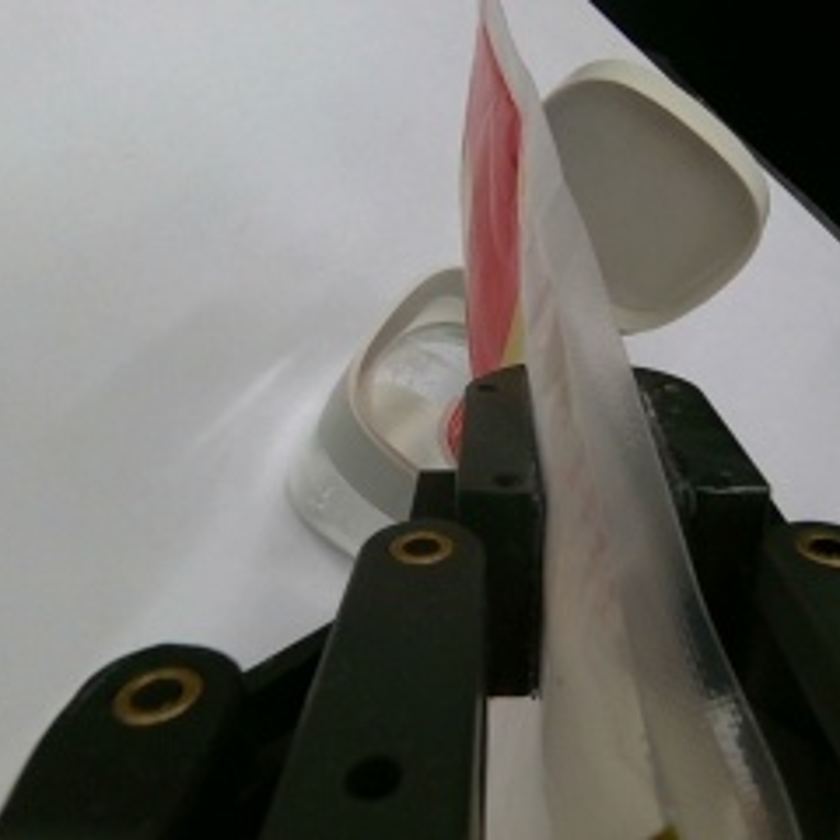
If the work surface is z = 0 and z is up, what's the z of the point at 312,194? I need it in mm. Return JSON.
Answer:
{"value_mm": 0}
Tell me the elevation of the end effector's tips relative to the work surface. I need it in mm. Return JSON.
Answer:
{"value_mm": 203}
